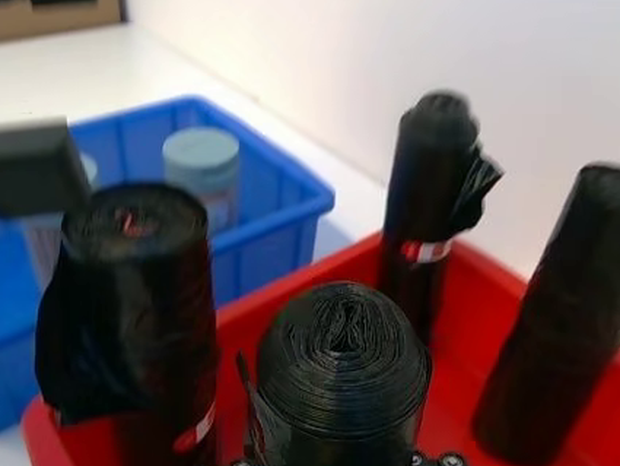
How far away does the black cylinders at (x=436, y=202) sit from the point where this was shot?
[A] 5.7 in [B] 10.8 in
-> B
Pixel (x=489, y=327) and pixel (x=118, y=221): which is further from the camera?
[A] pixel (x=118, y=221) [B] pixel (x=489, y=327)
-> B
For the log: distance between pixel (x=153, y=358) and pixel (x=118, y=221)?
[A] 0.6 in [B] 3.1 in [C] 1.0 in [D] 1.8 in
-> D
